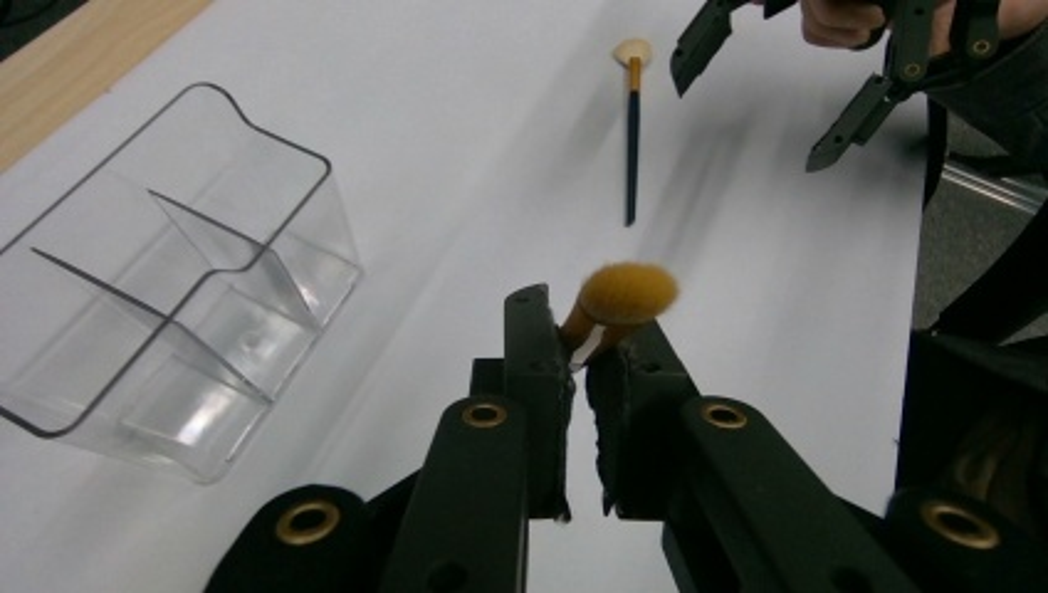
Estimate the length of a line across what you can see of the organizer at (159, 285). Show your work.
True size ≈ 13.0 cm
Opposite edges: (61, 439), (268, 135)
Size in pixels = √((268 - 61)² + (439 - 135)²) = 368 px
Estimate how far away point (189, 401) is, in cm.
19.1
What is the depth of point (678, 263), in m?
0.312
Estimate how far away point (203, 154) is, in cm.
22.0
